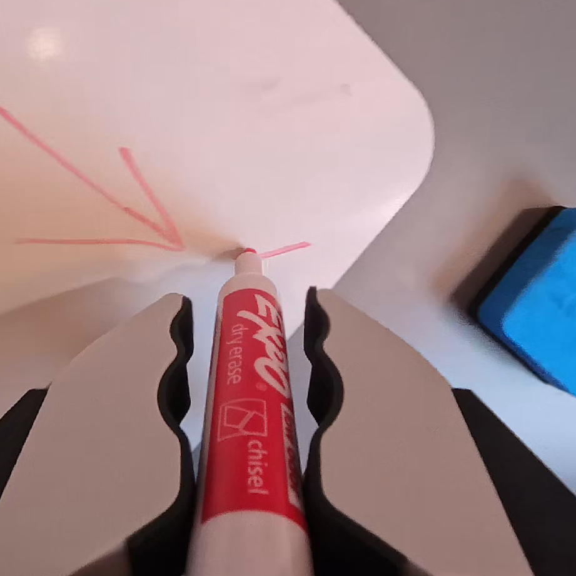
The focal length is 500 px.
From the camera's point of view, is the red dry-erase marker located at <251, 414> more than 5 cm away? Yes
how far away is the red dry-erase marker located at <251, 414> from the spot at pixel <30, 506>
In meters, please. About 0.036 m, straight-line.
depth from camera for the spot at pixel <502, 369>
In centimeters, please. About 19.0 cm.
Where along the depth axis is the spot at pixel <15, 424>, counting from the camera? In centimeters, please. Somewhere near 8.0 cm.
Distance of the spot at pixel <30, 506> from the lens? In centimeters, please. The camera is 6.6 cm from the spot at pixel <30, 506>.
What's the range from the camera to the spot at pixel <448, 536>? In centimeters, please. It's about 6.7 cm away.
